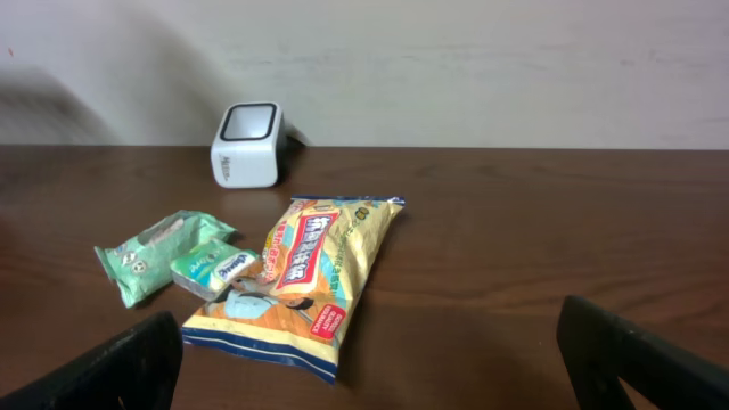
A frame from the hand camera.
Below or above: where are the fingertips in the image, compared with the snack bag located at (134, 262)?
In the image, the fingertips are below the snack bag located at (134, 262).

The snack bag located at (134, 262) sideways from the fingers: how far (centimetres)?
20 cm to the left, approximately.

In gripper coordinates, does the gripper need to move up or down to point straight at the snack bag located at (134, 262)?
You'd move down.

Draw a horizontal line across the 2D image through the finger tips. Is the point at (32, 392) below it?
Yes.

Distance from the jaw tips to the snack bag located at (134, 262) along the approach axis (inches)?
Close to 8 in.

